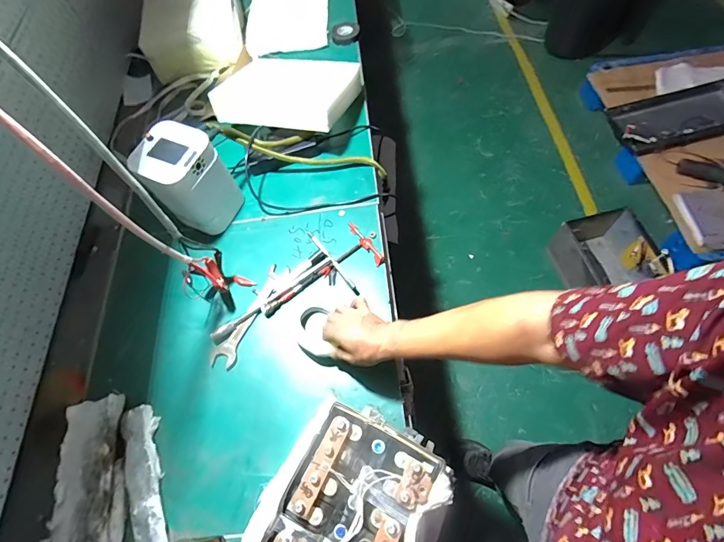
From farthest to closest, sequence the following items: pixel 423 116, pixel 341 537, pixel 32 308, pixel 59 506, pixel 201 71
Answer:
pixel 423 116 > pixel 201 71 > pixel 32 308 > pixel 59 506 > pixel 341 537

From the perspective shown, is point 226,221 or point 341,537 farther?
point 226,221

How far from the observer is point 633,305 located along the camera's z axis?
0.978ft

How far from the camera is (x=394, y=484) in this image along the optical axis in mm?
410

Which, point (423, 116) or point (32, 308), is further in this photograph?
point (423, 116)

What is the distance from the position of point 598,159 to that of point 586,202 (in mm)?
267

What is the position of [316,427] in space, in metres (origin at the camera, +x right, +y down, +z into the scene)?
(-0.054, 0.188, 0.459)

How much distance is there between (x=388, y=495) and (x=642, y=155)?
180.3 centimetres

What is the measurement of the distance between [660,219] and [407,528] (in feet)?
6.15

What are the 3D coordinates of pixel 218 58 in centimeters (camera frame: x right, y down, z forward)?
(-39.5, -58.6, 105.5)

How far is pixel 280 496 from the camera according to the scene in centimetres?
43.3

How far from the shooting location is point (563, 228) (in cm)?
143.6

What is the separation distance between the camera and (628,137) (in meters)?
1.65

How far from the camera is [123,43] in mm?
1144

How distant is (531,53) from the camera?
2.08 meters

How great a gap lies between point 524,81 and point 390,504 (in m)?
2.22

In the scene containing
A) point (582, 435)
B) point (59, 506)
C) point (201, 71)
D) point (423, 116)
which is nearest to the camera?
point (59, 506)

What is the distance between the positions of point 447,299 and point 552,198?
2.257 ft

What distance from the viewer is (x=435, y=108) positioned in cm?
208.7

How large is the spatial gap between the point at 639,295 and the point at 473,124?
1.91 m

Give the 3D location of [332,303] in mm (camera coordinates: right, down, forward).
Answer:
(-58, 63, 740)

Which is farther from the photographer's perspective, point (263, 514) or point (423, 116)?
point (423, 116)

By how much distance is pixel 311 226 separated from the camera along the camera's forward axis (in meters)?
0.84
